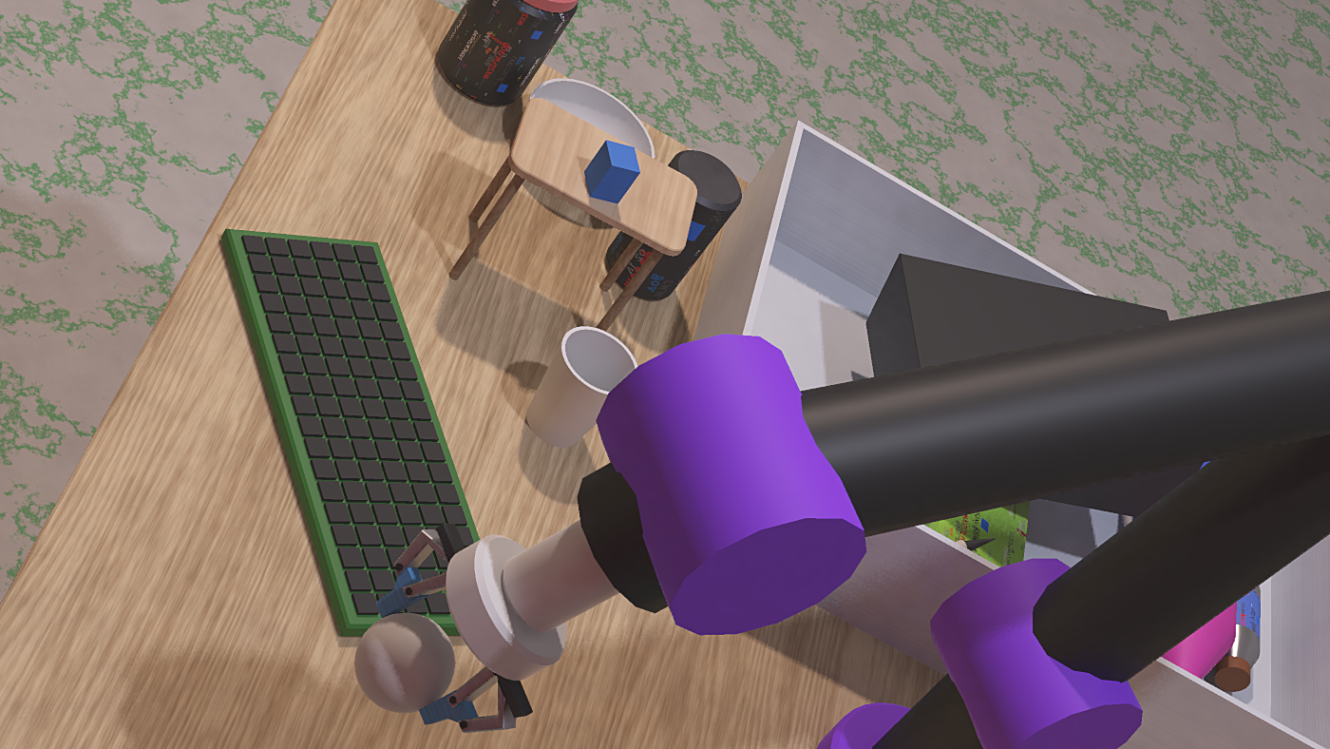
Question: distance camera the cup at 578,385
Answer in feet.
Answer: roughly 6.2 feet

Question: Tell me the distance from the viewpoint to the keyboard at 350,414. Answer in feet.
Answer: roughly 6.0 feet

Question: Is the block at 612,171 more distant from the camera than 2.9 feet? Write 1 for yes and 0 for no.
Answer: 1

